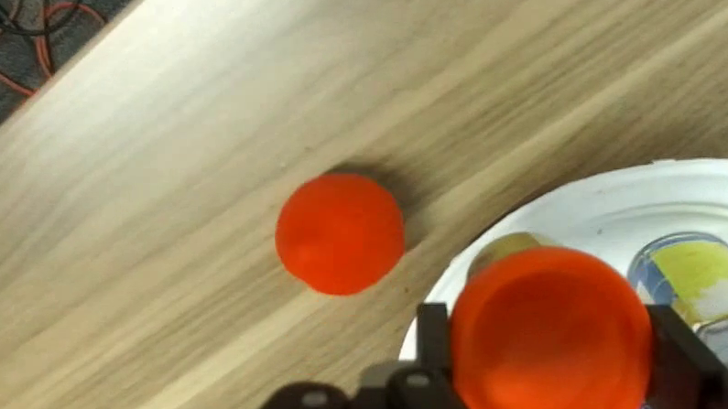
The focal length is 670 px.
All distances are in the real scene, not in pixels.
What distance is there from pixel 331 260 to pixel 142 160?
3.36 inches

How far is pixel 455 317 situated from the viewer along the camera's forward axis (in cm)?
15.7

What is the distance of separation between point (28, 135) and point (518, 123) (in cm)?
18.3

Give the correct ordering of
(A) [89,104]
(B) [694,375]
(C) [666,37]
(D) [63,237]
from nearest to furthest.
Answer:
(B) [694,375] < (C) [666,37] < (A) [89,104] < (D) [63,237]

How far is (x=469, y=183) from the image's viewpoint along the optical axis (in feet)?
0.841

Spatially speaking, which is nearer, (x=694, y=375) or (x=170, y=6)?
(x=694, y=375)

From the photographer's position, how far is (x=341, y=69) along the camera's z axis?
0.806 ft

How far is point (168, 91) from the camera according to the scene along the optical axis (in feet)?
0.835

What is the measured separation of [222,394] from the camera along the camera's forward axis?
30.2 cm

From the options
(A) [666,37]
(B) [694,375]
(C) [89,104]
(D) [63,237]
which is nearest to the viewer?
(B) [694,375]

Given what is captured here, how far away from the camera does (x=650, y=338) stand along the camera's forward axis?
149 millimetres

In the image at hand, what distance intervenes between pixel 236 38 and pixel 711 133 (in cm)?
17.6

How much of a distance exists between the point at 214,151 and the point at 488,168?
0.103m

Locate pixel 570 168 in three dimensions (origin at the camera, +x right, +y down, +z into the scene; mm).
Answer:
(78, -14, 250)

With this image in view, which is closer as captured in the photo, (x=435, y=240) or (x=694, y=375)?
(x=694, y=375)

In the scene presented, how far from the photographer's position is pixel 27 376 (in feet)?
1.005

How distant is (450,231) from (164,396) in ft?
0.492

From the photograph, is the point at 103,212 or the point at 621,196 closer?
the point at 621,196

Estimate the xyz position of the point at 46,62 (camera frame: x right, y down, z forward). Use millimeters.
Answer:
(-609, -271, 1384)

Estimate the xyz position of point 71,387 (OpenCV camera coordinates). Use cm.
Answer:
(-12.9, 8.2, 30.7)

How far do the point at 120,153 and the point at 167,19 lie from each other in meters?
0.054

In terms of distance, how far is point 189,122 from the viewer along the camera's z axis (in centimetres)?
25.8

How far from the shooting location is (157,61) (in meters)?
0.251
